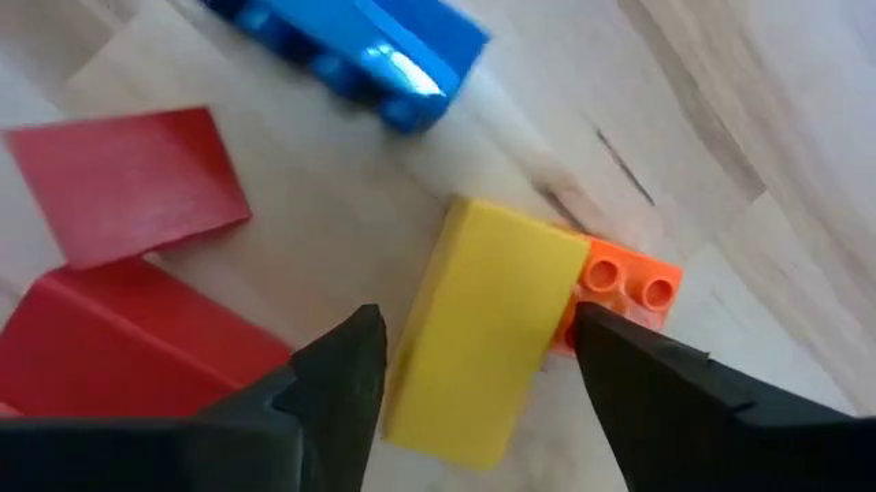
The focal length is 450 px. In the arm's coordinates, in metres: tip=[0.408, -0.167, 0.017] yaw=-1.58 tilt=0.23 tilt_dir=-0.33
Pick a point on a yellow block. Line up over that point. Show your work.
Yellow block: at (479, 328)
Going straight down, the gripper lands at: (489, 325)
Offset right in the image ≈ -0.004 m
Offset up in the image ≈ 0.002 m
Image right, in the arm's axes = (cos(yaw), sin(yaw)) = (cos(-1.58), sin(-1.58)) = (-0.009, -1.000)
Image up, in the arm's axes = (-sin(yaw), cos(yaw)) = (1.000, -0.009)
Move = offset right × image right + offset up × image up = -0.004 × (-0.009, -1.000) + 0.002 × (1.000, -0.009) = (0.002, 0.004) m
Goal = tip + move = (0.408, -0.167) + (0.002, 0.004) = (0.410, -0.163) m
Distance to move = √(0.002² + 0.004²) = 0.004 m
Lined up already (within 0.02 m)? 0.004 < 0.02, so yes
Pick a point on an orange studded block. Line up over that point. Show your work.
Orange studded block: at (623, 287)
Going straight down, the gripper lands at: (489, 325)
Offset right in the image ≈ 0.034 m
Offset up in the image ≈ 0.009 m
Image right, in the arm's axes = (cos(yaw), sin(yaw)) = (cos(-1.58), sin(-1.58)) = (-0.009, -1.000)
Image up, in the arm's axes = (-sin(yaw), cos(yaw)) = (1.000, -0.009)
Move = offset right × image right + offset up × image up = 0.034 × (-0.009, -1.000) + 0.009 × (1.000, -0.009) = (0.009, -0.034) m
Goal = tip + move = (0.408, -0.167) + (0.009, -0.034) = (0.417, -0.201) m
Distance to move = √(0.009² + (-0.034)²) = 0.035 m
Lined up already (within 0.02 m)? 0.035 ≥ 0.02, so no
